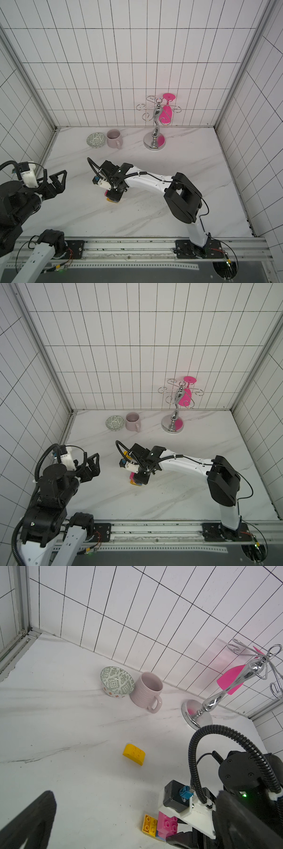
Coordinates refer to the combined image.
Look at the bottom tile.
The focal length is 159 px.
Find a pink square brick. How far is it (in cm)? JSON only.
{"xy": [167, 826], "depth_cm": 30.0}
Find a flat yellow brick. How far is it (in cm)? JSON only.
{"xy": [149, 826], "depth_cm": 35.3}
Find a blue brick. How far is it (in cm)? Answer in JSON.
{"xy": [161, 838], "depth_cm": 32.4}
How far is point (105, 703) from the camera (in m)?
0.515
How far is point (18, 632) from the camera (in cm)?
54.6
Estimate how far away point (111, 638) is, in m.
0.601
